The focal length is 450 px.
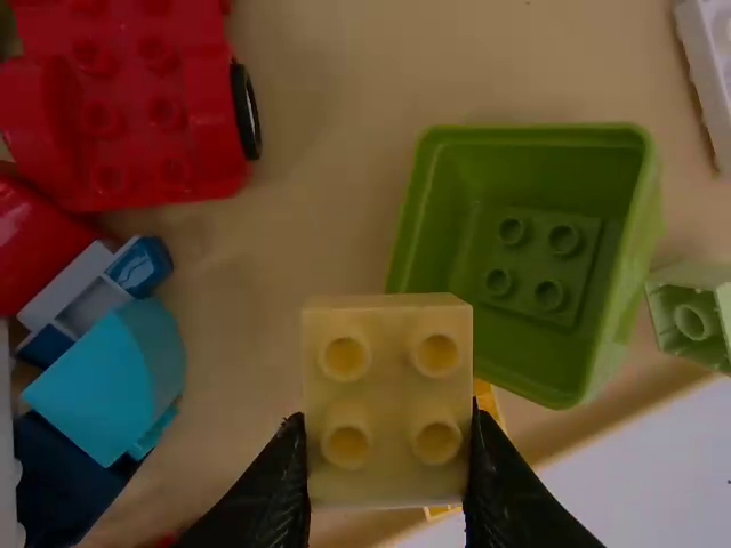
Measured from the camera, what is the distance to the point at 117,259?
128mm

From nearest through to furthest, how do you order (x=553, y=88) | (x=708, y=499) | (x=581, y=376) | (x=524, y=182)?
(x=581, y=376), (x=524, y=182), (x=553, y=88), (x=708, y=499)

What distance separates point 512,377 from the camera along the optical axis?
0.114 metres

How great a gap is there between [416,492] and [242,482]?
0.039 m

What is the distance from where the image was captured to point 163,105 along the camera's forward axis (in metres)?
0.119

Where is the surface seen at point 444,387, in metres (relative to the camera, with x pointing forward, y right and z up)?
(0.087, 0.013, -0.021)

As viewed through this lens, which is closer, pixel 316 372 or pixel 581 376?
pixel 316 372

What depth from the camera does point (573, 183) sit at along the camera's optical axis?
0.398 ft

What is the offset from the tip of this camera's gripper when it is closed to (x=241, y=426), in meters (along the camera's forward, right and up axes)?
(0.059, -0.047, -0.017)

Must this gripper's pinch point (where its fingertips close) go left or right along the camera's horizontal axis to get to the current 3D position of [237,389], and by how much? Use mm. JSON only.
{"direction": "left", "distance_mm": 48}

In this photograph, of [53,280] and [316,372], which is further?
[53,280]

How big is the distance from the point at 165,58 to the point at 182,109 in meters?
0.013

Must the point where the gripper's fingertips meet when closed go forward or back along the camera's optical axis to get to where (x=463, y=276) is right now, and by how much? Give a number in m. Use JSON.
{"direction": "forward", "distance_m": 0.059}

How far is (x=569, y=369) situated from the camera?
114 millimetres

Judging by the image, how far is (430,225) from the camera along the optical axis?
0.472 ft

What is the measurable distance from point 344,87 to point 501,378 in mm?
104

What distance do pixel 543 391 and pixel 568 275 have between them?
38mm

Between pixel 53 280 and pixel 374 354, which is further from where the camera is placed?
pixel 53 280

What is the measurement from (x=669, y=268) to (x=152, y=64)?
18.2cm

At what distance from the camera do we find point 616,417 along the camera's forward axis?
0.165m

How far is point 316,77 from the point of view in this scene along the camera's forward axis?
145 mm

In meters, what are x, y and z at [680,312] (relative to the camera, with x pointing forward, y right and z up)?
(0.155, 0.107, -0.012)

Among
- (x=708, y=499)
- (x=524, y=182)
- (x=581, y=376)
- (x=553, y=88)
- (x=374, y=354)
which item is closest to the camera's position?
(x=374, y=354)

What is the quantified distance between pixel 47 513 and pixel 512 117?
0.596 ft

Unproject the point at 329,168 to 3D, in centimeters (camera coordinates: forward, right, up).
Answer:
(14.9, -1.5, 3.7)

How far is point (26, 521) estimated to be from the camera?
0.374 feet

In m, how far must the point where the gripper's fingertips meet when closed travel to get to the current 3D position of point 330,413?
0.015
